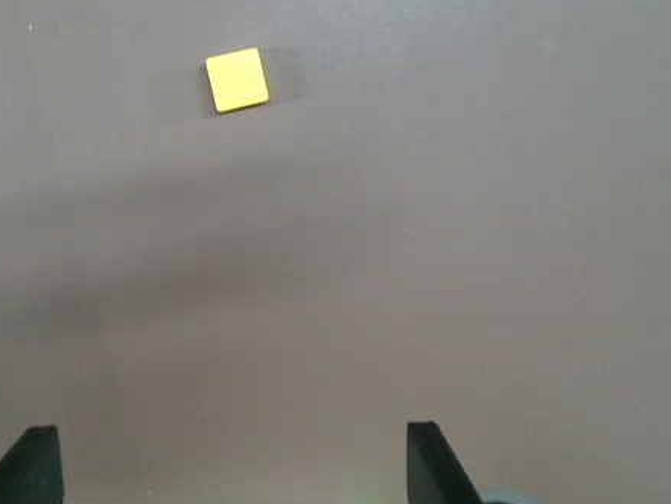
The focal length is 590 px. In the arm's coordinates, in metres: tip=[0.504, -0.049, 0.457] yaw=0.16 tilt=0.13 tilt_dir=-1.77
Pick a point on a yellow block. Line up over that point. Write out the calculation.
Yellow block: at (236, 78)
Going straight down, the gripper lands at: (277, 172)
Error right in the image ≈ -0.037 m
Error up in the image ≈ 0.096 m
Image right, in the arm's axes = (cos(yaw), sin(yaw)) = (cos(0.16), sin(0.16)) = (0.987, 0.159)
Image up, in the arm's axes = (-sin(yaw), cos(yaw)) = (-0.159, 0.987)
Move = error right × image right + error up × image up = -0.037 × (0.987, 0.159) + 0.096 × (-0.159, 0.987) = (-0.052, 0.089) m
Target = tip + move = (0.504, -0.049) + (-0.052, 0.089) = (0.452, 0.040) m
Length of the move = √((-0.052)² + 0.089²) = 0.103 m
Lined up to begin with (within 0.02 m)? 0.103 ≥ 0.02, so no
